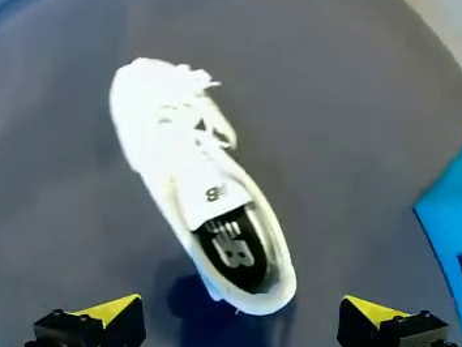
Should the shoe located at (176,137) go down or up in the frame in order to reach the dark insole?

down

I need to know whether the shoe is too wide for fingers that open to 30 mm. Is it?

yep

